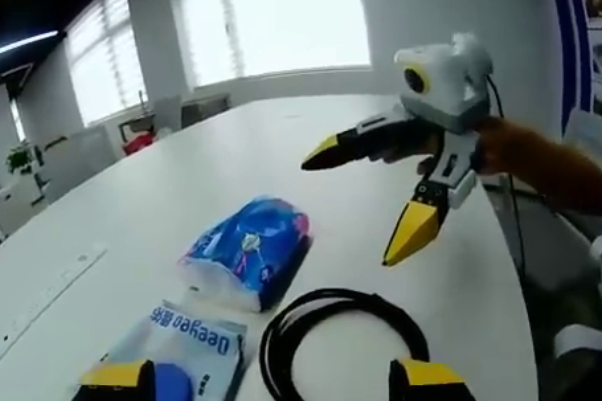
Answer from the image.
Left/right direction to push the socket strip to the blue pack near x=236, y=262: right.
the depth move for the blue pack to reach the socket strip, relative to the camera, is farther
